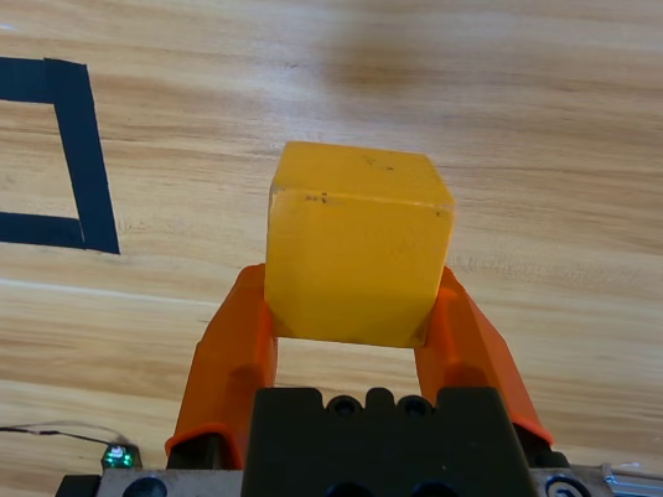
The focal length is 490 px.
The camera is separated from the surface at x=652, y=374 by 29 cm.
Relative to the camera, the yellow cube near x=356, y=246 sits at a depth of 12 cm.
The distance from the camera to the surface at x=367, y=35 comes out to 20 cm.
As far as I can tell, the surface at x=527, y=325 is 28 cm from the camera.
